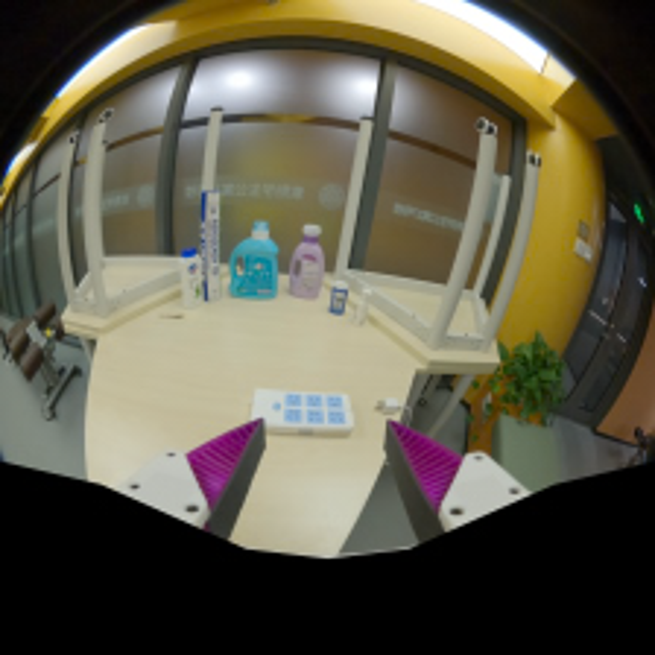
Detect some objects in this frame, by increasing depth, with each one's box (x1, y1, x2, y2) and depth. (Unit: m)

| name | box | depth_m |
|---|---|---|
| small white plastic object | [117, 450, 211, 526] | 0.067 |
| small white plastic object | [439, 450, 529, 532] | 0.069 |
| white pill organizer box | [251, 389, 354, 436] | 0.482 |
| small white plastic object | [374, 398, 404, 415] | 0.558 |
| small white bottle | [178, 249, 202, 310] | 0.724 |
| white pill organizer box | [202, 190, 222, 301] | 0.831 |
| teal detergent bottle | [231, 222, 278, 298] | 0.839 |
| purple detergent bottle | [289, 225, 325, 298] | 0.892 |
| green potted plant | [471, 333, 564, 442] | 0.892 |

